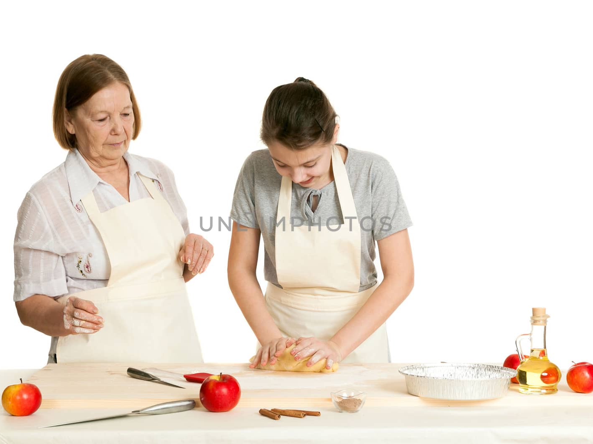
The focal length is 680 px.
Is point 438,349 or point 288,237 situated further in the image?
point 438,349

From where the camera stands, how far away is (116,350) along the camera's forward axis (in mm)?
2349

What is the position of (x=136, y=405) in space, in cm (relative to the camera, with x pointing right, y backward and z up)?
(-41, -174, -47)

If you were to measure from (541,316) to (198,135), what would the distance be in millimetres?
2677

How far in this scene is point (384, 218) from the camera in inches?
92.3

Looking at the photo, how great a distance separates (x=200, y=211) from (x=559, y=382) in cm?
242

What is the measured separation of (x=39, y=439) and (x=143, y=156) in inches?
54.2

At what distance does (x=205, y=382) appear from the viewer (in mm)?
1671

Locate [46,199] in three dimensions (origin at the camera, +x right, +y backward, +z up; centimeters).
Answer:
(-85, -230, 8)

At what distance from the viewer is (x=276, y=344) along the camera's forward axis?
212 centimetres

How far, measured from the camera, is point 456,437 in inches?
61.1

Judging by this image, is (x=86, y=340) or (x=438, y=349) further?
(x=438, y=349)

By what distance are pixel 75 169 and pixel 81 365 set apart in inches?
27.1

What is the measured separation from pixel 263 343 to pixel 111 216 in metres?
0.70

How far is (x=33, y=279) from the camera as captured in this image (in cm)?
227

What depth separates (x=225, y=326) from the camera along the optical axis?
4.01 metres

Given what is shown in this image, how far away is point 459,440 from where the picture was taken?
5.09ft

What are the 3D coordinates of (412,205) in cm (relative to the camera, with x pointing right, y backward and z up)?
(68, -397, 10)

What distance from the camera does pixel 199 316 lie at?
13.1 feet

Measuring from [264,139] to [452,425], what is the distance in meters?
1.06
